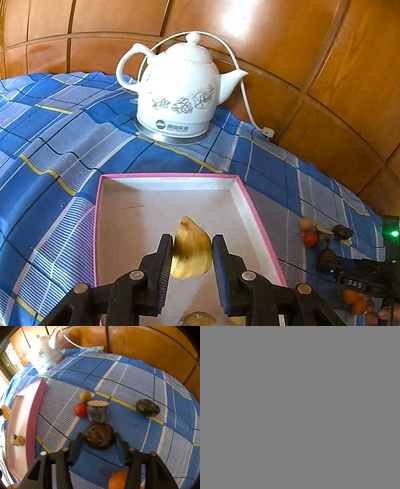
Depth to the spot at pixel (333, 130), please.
415 mm
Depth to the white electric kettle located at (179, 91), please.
278 mm
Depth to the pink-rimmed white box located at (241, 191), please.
250 mm
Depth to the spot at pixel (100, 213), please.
173 mm
